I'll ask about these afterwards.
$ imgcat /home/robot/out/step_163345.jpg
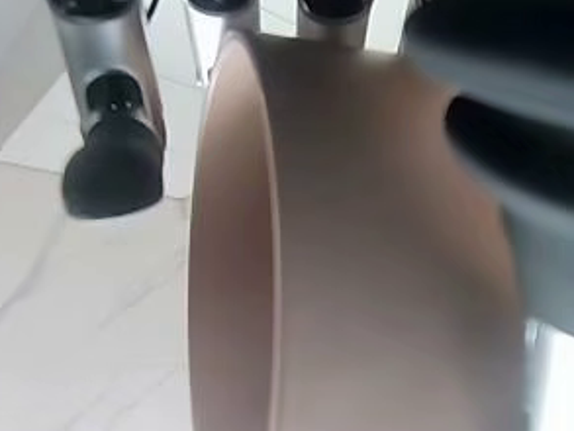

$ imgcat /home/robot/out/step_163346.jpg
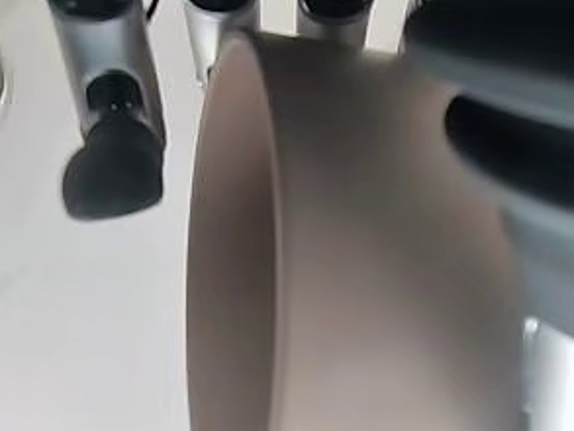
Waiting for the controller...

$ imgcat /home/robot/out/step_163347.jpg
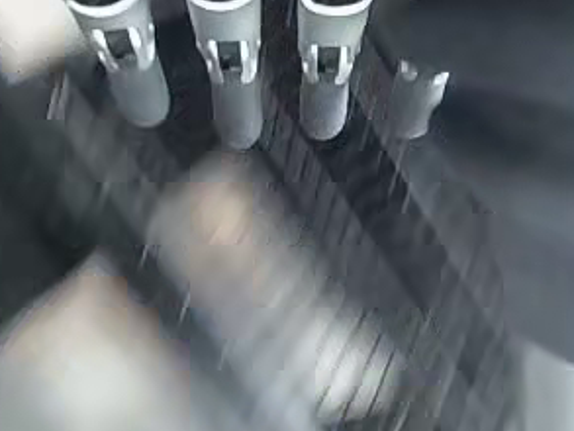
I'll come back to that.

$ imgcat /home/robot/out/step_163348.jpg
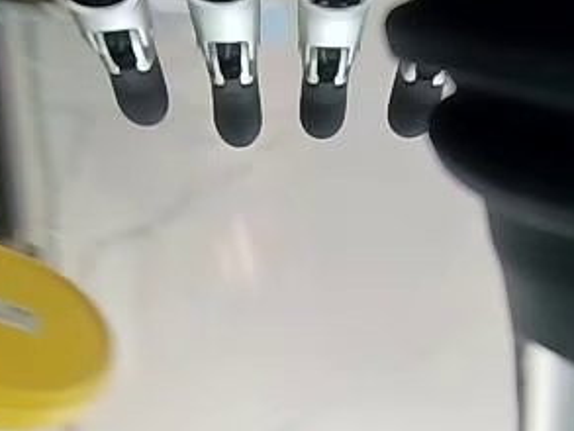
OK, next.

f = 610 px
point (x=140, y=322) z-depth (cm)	78.4
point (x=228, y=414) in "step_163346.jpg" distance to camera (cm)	15.0
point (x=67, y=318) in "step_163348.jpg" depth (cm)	45.3
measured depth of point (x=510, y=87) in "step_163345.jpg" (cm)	5.9
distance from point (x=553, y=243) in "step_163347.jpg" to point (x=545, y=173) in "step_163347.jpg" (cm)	1.1
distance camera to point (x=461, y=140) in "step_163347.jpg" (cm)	8.7
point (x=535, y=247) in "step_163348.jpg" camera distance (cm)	6.9
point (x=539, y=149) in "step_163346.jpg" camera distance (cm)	6.2
